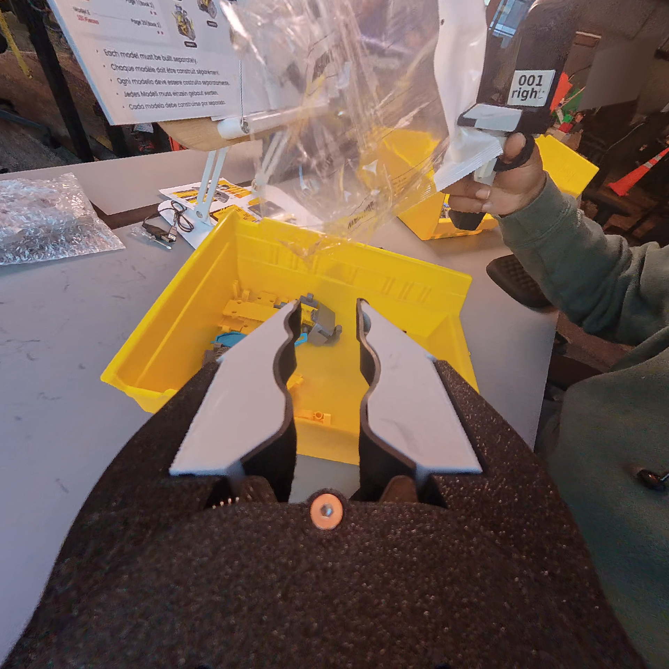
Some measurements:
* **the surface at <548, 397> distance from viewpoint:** 0.45 m
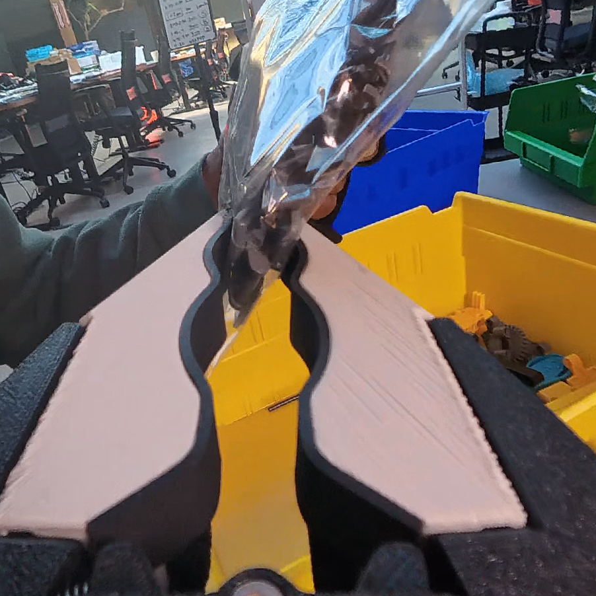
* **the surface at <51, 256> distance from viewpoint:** 0.43 m
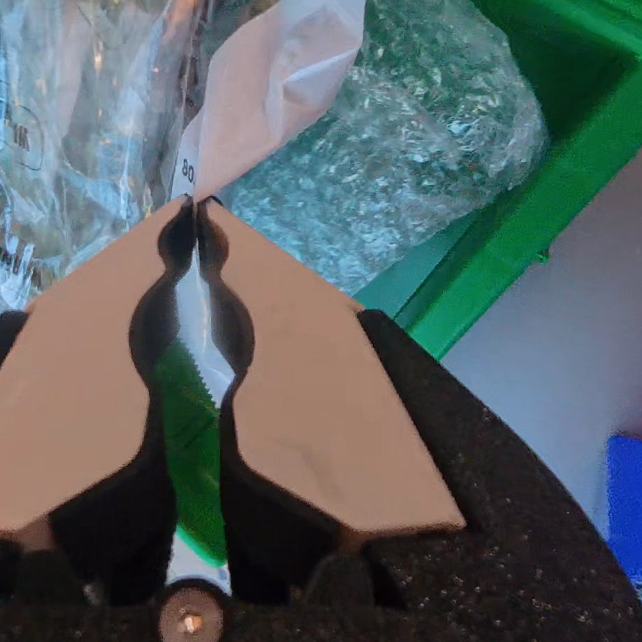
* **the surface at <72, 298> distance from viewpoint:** 0.09 m
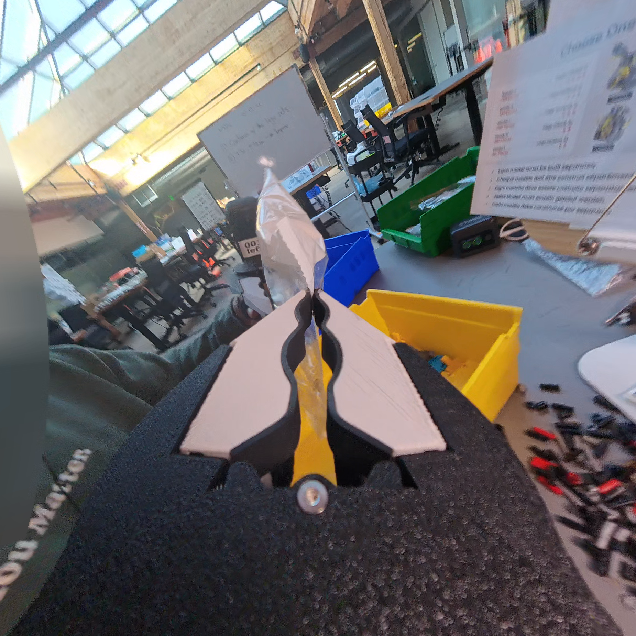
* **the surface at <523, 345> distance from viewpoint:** 0.34 m
